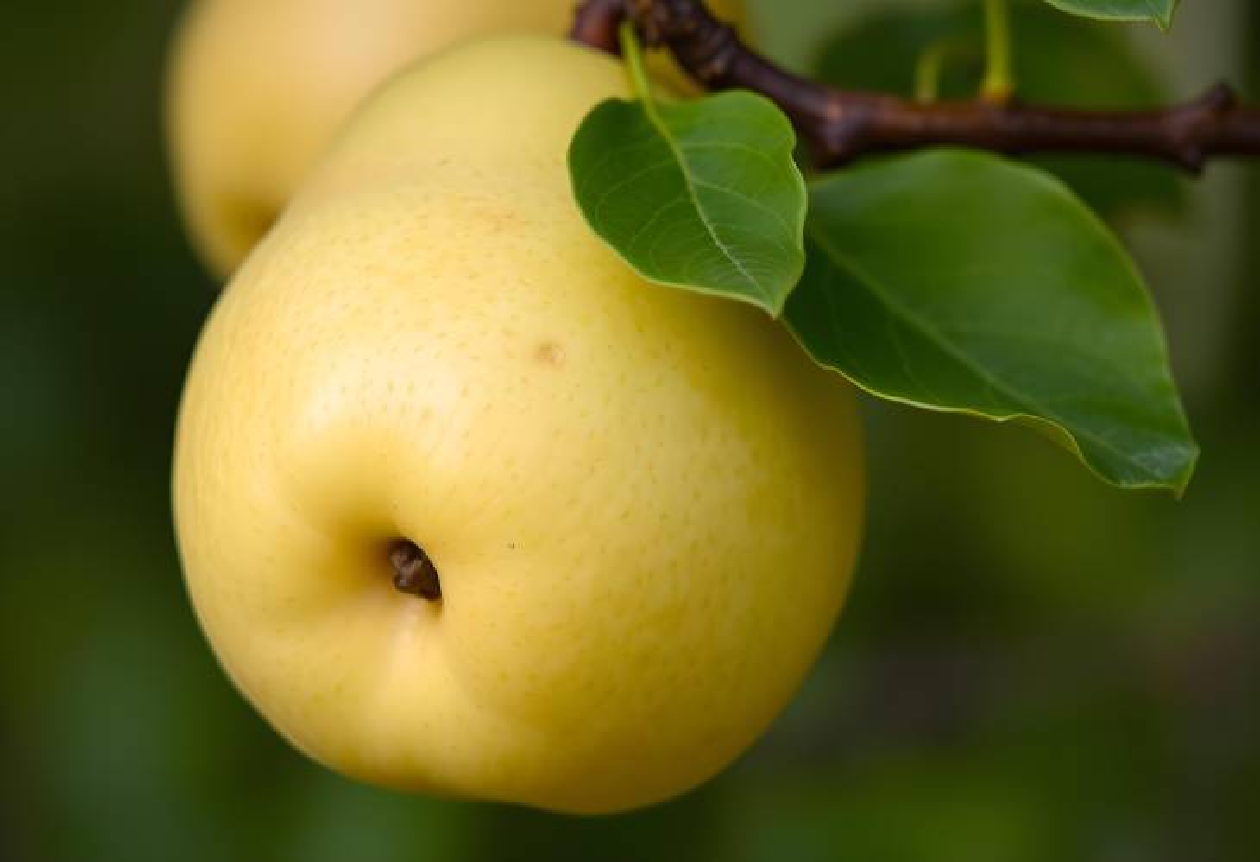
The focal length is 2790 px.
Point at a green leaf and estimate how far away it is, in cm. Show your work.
Pixel: (993, 308)
Edges: (810, 204), (1197, 450)
Span in the image = √((1197 − 810)² + (450 − 204)²) = 459 px
True span ≈ 5.1 cm
Distance = focal length × true span / span in the image = 2790 × 5.1 / 459 = 31.0 cm
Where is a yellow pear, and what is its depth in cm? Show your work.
Pixel: (506, 467)
Edges: (346, 130), (661, 798)
Span in the image = √((661 − 346)² + (798 − 130)²) = 739 px
True span ≈ 7.5 cm
Distance = focal length × true span / span in the image = 2790 × 7.5 / 739 = 28.3 cm
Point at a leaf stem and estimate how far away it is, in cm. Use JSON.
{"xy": [634, 61], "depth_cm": 30.8}
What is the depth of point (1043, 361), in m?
0.303
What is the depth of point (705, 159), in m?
0.291
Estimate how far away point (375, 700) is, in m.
0.289
